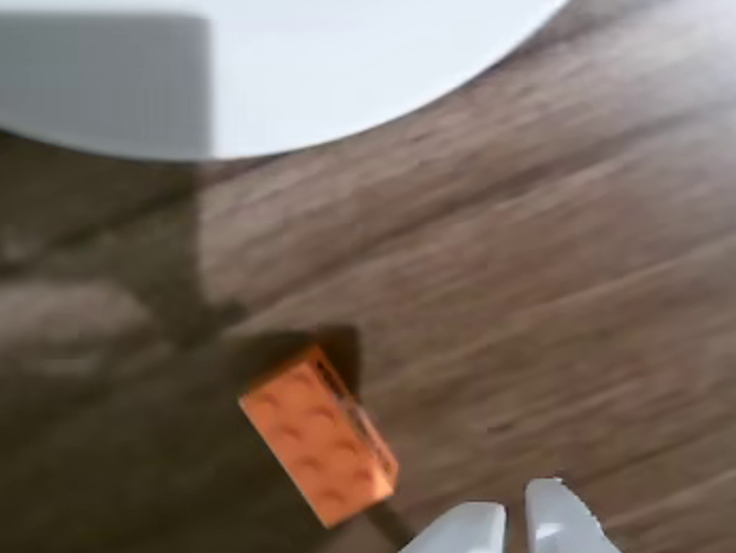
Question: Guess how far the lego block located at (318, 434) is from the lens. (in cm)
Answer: 16

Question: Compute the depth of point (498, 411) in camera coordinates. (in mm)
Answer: 171

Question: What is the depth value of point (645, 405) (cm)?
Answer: 17

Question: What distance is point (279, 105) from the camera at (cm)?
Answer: 14

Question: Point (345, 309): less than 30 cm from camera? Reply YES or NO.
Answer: YES.

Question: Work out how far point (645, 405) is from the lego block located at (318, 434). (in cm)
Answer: 7

